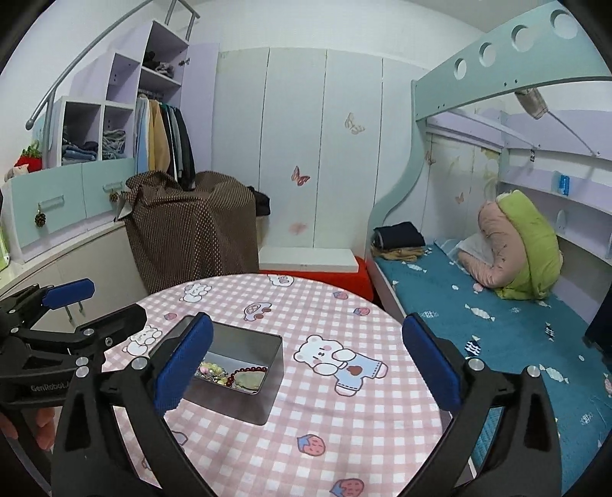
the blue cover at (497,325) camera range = 72.9 centimetres
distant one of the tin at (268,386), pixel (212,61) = pixel (212,61)
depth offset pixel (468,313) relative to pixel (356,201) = -72.4 centimetres
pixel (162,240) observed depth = 87.8 centimetres
